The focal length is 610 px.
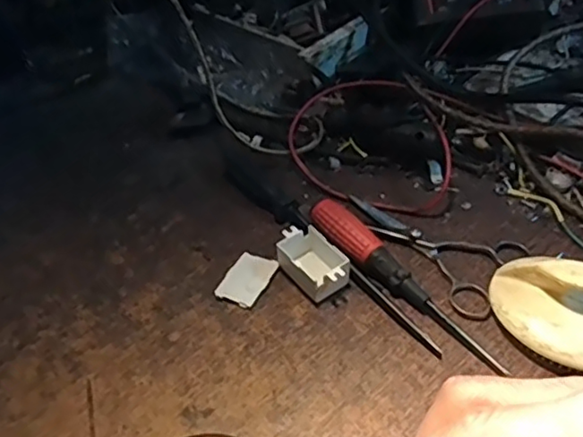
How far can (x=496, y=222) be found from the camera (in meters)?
0.422

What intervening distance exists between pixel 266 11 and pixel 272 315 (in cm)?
33.0

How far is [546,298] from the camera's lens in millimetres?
348

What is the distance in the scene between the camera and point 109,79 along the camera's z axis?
1.921ft

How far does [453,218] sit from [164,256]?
0.200 m

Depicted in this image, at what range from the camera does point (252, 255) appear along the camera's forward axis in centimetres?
40.3

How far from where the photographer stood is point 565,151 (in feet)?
1.425

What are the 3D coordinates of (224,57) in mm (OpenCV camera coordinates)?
(-60, -145, 557)

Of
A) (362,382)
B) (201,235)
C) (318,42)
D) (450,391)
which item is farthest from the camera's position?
(318,42)

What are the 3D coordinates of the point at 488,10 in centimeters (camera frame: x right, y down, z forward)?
(16.9, -17.9, 51.9)

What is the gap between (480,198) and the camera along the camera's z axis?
1.448 ft

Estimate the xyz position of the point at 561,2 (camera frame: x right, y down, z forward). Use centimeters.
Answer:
(27.7, -22.2, 61.7)

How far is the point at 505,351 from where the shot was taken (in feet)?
1.135

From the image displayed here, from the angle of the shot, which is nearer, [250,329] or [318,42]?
[250,329]

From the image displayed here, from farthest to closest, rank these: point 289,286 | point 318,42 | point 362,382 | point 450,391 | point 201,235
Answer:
point 318,42, point 201,235, point 289,286, point 362,382, point 450,391

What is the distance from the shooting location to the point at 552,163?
44.3 cm

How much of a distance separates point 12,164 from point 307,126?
236mm

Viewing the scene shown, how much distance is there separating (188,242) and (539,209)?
0.246 meters

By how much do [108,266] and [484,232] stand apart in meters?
0.253

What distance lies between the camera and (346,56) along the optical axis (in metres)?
0.548

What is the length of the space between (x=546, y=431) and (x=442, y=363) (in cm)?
12.9

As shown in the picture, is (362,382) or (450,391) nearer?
(450,391)

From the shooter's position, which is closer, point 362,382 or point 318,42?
point 362,382
